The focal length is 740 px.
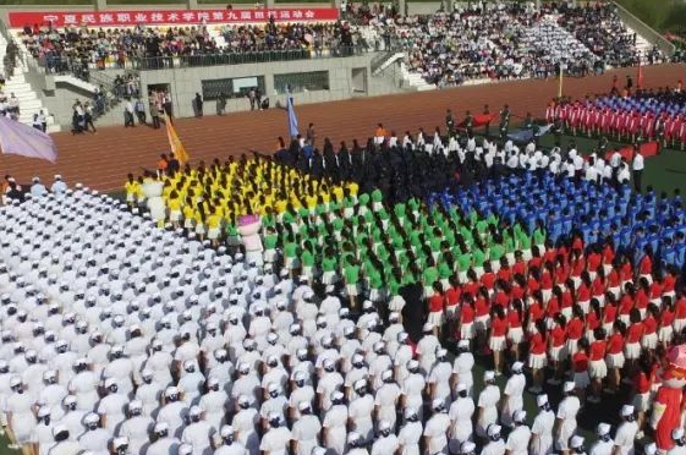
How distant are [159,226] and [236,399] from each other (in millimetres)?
8677

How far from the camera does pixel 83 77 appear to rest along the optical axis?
32.5m

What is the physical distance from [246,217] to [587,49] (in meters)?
42.3

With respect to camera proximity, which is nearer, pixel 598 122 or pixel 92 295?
pixel 92 295

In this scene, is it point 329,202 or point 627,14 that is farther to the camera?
point 627,14

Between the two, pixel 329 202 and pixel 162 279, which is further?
pixel 329 202

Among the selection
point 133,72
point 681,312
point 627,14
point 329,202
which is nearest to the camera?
point 681,312

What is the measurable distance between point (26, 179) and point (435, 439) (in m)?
19.4

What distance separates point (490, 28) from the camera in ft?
160

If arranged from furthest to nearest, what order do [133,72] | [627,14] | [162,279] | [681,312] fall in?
[627,14] → [133,72] → [162,279] → [681,312]

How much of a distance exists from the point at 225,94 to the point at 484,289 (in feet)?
85.5

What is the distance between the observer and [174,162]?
21470 millimetres

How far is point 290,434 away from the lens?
8.05 m

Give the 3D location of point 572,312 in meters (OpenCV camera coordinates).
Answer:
(3.40, 1.26, 10.69)

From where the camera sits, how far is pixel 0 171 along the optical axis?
24588 millimetres

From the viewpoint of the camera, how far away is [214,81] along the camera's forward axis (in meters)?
34.8

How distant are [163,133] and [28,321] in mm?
19299

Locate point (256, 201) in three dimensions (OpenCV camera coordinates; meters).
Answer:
(-1.77, -0.57, 16.16)

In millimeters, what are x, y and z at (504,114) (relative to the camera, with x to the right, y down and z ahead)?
(5821, -4079, 26082)

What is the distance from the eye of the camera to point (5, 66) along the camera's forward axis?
1265 inches

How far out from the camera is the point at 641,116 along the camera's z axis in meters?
24.3

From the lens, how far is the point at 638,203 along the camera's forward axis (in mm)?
15030

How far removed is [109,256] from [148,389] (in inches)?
191
